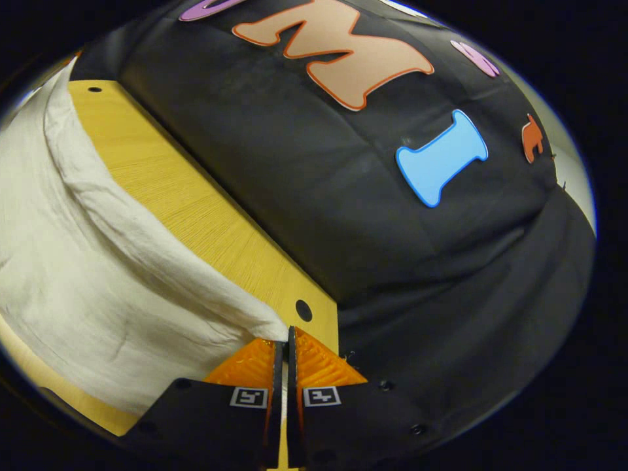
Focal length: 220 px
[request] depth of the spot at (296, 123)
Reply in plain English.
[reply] It's 34.4 cm away.
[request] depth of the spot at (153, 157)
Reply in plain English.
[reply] It's 28.1 cm away.
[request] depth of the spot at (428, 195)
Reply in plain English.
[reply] It's 41.2 cm away.
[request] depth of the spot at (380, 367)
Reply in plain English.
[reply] It's 57.9 cm away.
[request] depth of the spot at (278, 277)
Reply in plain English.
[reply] It's 42.6 cm away.
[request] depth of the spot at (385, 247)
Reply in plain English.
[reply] It's 49.3 cm away.
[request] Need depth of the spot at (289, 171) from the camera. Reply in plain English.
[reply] Somewhere near 39.4 cm.
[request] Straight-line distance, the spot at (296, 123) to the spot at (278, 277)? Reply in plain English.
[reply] They're about 35.2 cm apart.
